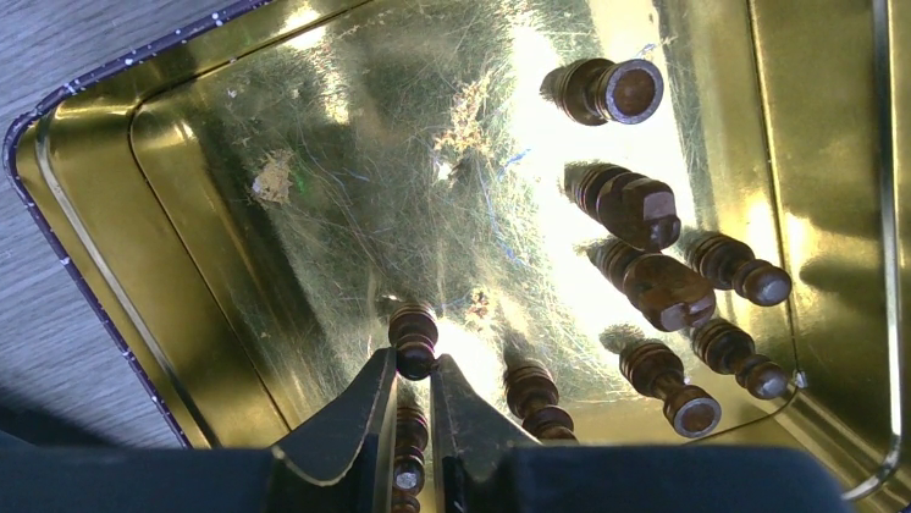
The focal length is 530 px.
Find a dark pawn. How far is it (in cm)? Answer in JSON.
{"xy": [721, 342], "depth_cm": 16.6}
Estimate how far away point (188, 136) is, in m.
0.144
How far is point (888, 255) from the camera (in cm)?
12.2
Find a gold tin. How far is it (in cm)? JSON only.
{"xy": [293, 170], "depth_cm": 14.9}
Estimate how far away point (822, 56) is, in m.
0.121
